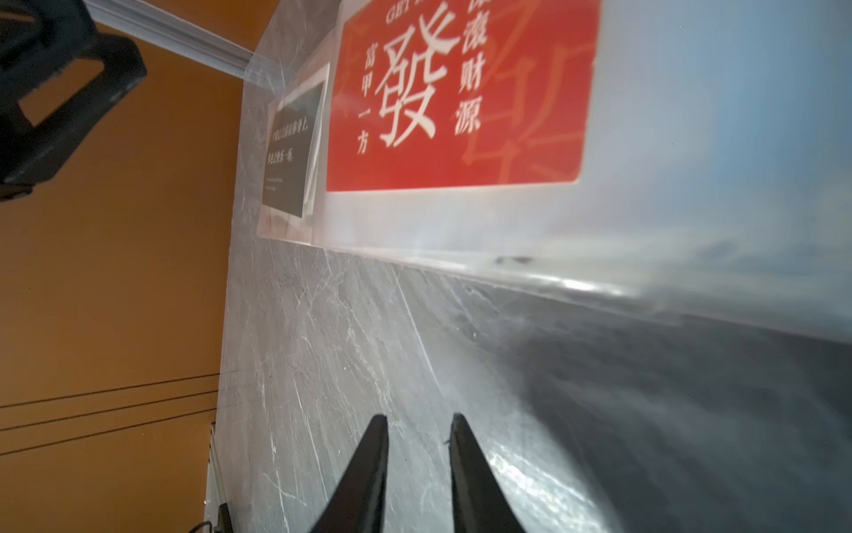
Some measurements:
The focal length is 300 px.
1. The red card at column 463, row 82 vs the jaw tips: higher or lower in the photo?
Higher
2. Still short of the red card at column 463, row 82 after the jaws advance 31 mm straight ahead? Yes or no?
Yes
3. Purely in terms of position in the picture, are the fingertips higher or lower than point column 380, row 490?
Higher
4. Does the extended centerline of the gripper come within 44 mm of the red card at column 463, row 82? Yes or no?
No
